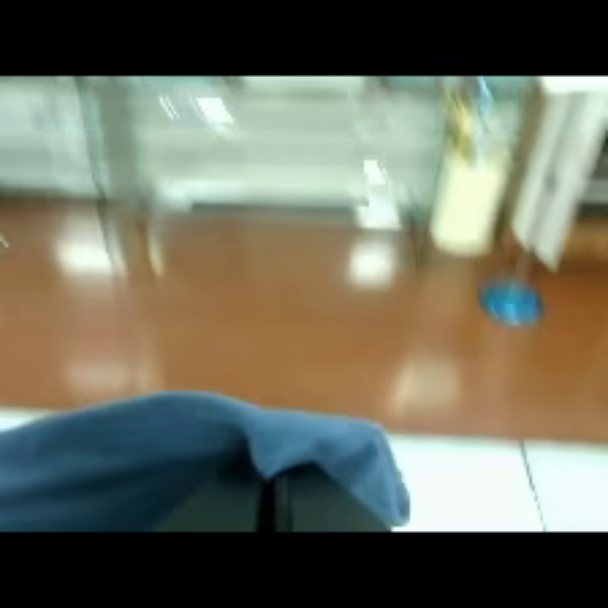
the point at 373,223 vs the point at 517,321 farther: The point at 373,223.
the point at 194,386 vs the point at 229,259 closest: The point at 194,386.
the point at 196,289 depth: 1.216 m.
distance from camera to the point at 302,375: 1.022 m.
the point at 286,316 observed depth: 1.148 m.
